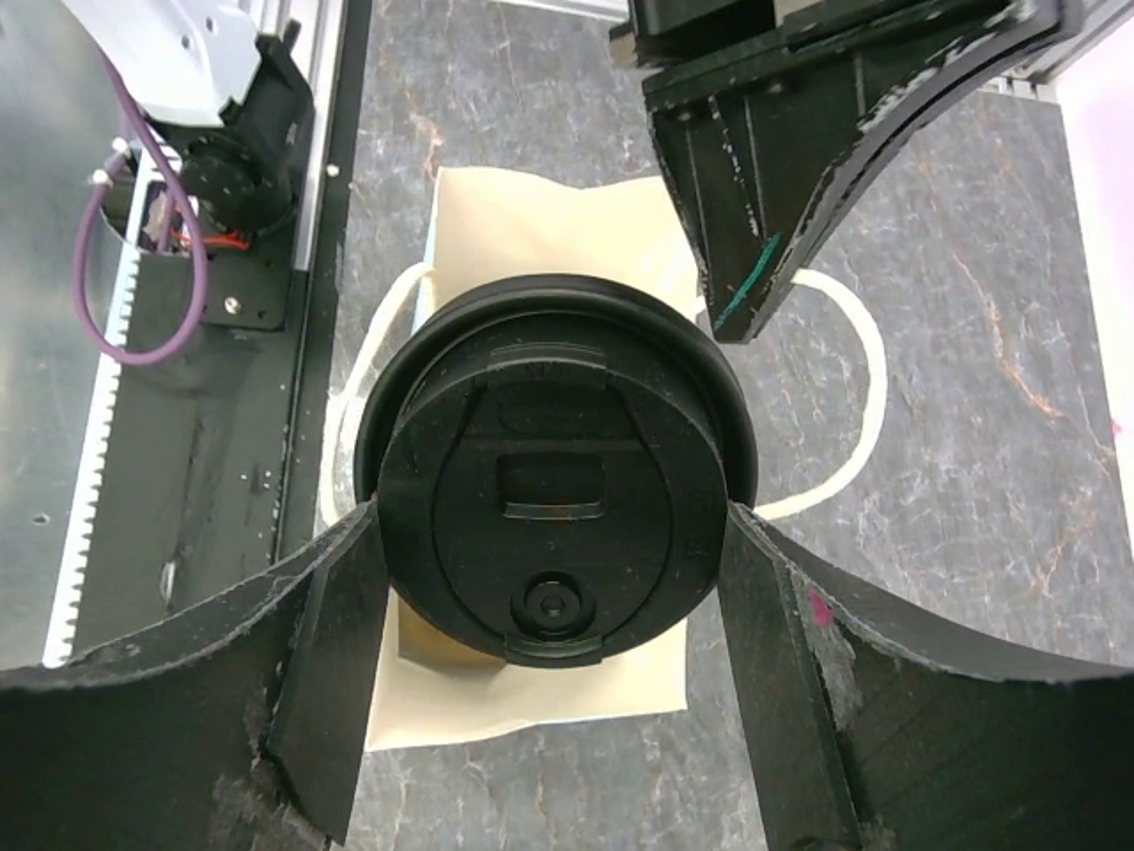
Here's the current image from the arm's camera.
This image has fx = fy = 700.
Give your best guess for how wide the black lid near x=557, y=451 is. No need to be exact. Tell me briefly.

roughly 77 millimetres

Distance, the black lid near x=557, y=451 to the white strip near x=812, y=279? No need to be exact. Answer in a sentence.

They're about 130 millimetres apart.

